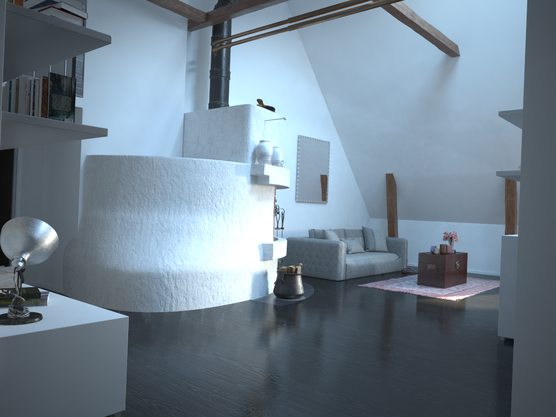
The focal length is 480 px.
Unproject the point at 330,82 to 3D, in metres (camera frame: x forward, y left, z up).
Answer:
(8.86, -0.96, 2.31)

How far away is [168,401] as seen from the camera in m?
2.63

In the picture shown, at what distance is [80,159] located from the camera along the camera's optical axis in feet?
17.6

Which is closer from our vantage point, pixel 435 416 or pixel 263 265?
pixel 435 416

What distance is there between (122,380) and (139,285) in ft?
8.02

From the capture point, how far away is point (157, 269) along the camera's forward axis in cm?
480

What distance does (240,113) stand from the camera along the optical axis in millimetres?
5773

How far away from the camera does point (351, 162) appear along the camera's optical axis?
9.86m

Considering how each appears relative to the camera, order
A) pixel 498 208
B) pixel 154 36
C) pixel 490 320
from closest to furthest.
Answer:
pixel 490 320
pixel 154 36
pixel 498 208

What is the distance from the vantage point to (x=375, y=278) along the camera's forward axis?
791 centimetres

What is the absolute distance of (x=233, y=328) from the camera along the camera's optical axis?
427 centimetres

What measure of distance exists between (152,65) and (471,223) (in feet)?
21.4

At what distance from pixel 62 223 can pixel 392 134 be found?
5.87 meters

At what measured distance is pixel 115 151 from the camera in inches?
224

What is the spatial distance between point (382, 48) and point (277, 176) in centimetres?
343

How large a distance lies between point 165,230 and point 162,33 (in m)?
2.69

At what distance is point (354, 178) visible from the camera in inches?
398

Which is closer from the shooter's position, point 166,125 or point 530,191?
point 530,191

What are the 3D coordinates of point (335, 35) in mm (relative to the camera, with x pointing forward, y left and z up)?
(8173, -972, 2945)

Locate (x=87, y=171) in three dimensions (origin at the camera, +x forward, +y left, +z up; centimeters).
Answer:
(539, 213, 42)

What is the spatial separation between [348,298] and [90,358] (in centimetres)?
409

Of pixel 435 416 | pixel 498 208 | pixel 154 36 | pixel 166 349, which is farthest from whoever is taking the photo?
pixel 498 208

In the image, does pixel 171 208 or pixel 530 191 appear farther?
pixel 171 208
